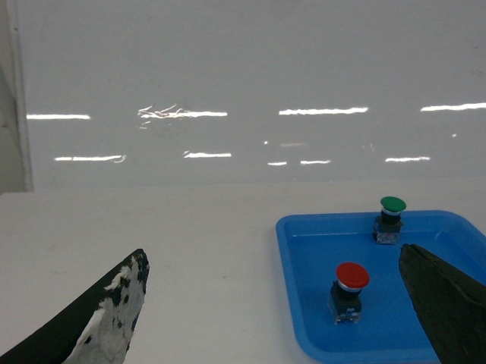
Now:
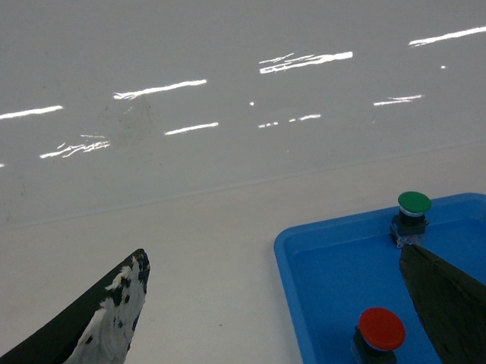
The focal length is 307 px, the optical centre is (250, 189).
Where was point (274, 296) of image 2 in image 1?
[271, 263]
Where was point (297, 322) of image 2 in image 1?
[288, 275]
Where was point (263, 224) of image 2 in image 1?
[268, 215]
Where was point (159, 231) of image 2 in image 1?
[180, 209]
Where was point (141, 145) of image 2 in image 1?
[176, 139]
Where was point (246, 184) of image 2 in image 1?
[257, 186]
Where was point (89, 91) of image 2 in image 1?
[144, 89]
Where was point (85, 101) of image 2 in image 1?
[139, 97]
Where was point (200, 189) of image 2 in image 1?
[218, 184]
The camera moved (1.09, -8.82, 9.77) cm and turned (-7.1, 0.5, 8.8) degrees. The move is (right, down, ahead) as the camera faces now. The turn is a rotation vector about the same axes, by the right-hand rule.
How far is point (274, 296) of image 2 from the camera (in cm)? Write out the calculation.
Match in image 1: (271, 263)
Lens distortion: small
With the camera's turn undone = (271, 263) rotated by (7.1, -0.5, -8.8) degrees = (276, 220)
Shift in y = 220 - 296 = -76 px
Pixels from centre = 220 - 189 = 31 px
Depth = (focal length * move down - pixels from centre * move ahead) / shift = (307 * (-8.82) - 31 * 9.77) / (-76) = (-2707.74 - 302.87) / (-76) = -3010.61 / (-76) = 39.6 cm
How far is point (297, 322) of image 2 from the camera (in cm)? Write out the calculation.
Match in image 1: (288, 275)
Lens distortion: small
With the camera's turn undone = (288, 275) rotated by (7.1, -0.5, -8.8) degrees = (294, 229)
Shift in y = 229 - 322 = -93 px
Pixels from centre = 229 - 189 = 40 px
Depth = (focal length * move down - pixels from centre * move ahead) / shift = (307 * (-8.82) - 40 * 9.77) / (-93) = (-2707.74 - 390.8) / (-93) = -3098.54 / (-93) = 33.3 cm
